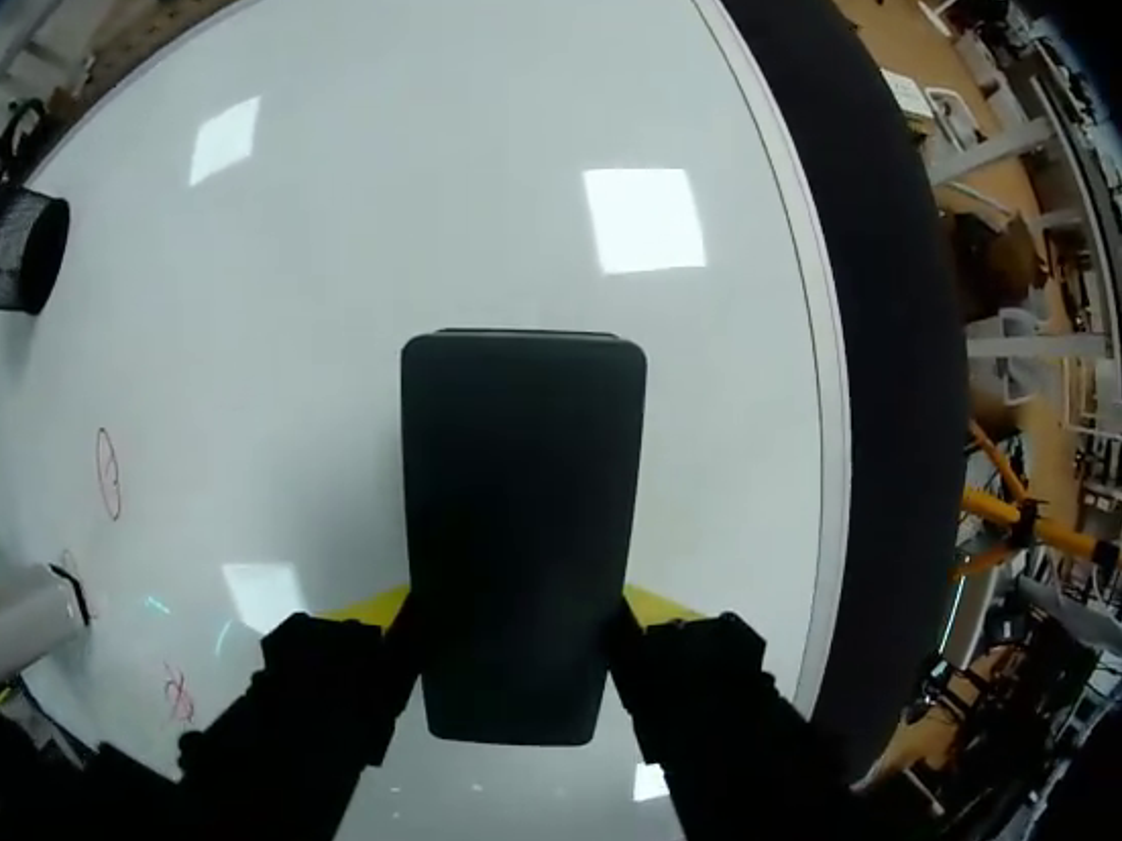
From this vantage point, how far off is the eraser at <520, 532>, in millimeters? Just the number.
92
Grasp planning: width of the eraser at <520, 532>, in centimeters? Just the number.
5
